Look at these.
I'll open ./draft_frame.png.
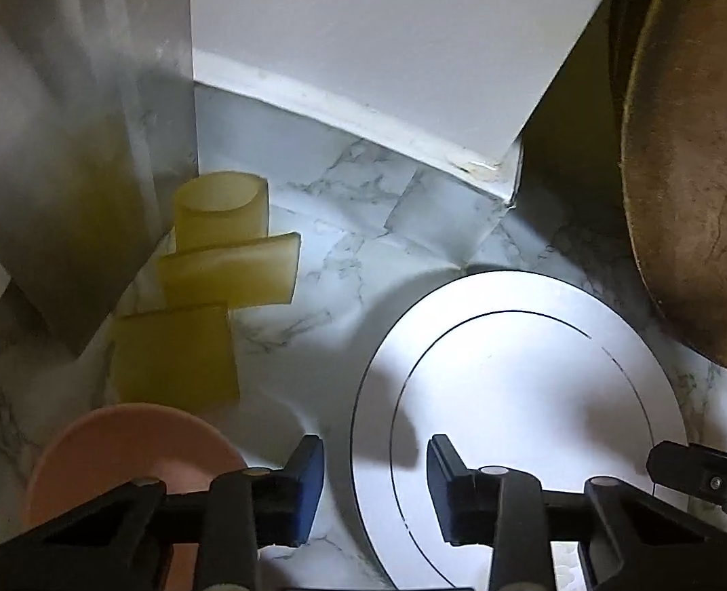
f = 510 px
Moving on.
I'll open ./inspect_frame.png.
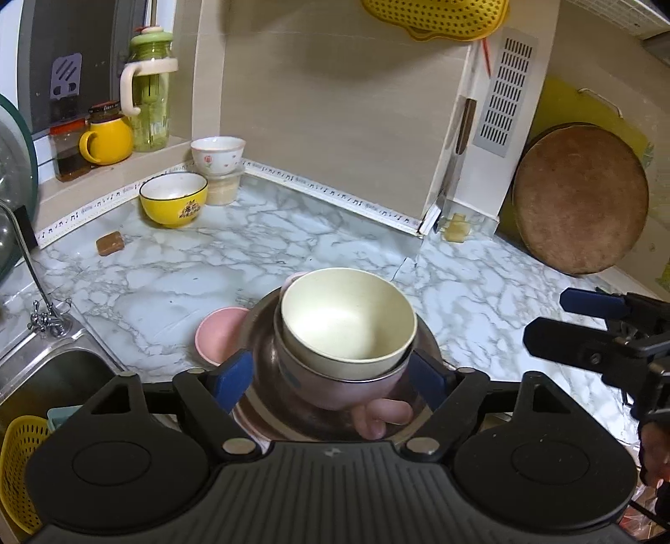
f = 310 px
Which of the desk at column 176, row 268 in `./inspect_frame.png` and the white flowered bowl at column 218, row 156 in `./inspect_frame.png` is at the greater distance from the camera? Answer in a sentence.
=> Of the desk at column 176, row 268 in `./inspect_frame.png` and the white flowered bowl at column 218, row 156 in `./inspect_frame.png`, the one farther from the camera is the white flowered bowl.
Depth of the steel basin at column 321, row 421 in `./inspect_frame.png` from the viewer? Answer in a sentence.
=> The steel basin at column 321, row 421 in `./inspect_frame.png` sits 234 millimeters from the camera.
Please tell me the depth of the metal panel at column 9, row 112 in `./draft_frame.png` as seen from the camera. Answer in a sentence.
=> Measured from the camera, the metal panel at column 9, row 112 in `./draft_frame.png` is 93 millimeters away.
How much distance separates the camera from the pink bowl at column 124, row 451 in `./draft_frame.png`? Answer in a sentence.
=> The pink bowl at column 124, row 451 in `./draft_frame.png` appears at a camera distance of 135 millimeters.
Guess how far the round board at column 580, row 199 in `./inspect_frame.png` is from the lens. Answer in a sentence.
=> Looking through the camera, the round board at column 580, row 199 in `./inspect_frame.png` is about 523 millimeters away.
